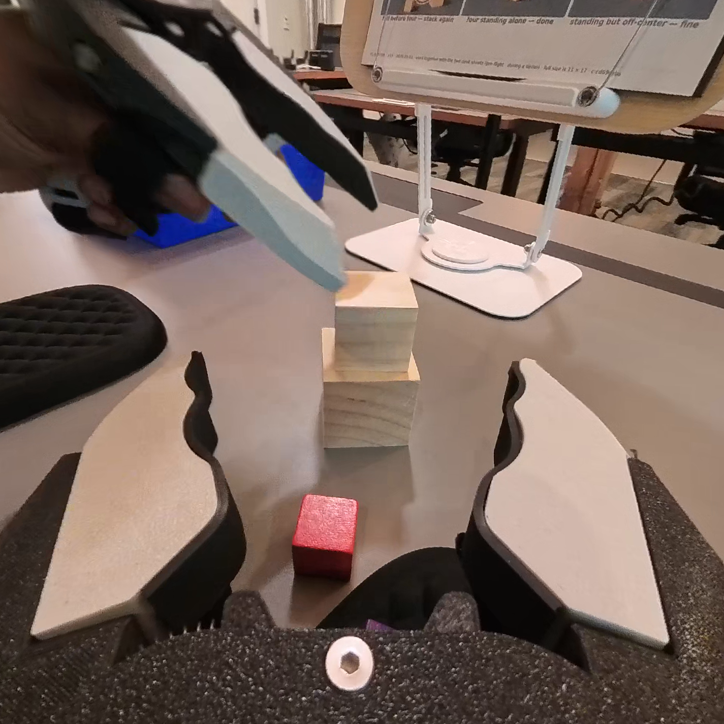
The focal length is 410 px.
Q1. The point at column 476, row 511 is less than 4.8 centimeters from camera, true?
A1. no

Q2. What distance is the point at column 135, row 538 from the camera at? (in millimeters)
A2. The camera is 66 millimeters from the point at column 135, row 538.

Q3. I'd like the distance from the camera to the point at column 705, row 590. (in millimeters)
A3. It's about 61 millimeters away.

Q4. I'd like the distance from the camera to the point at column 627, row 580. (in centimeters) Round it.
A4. 6 centimeters, roughly.

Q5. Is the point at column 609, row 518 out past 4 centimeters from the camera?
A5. yes

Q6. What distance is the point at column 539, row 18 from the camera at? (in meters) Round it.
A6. Estimated at 0.31 meters.

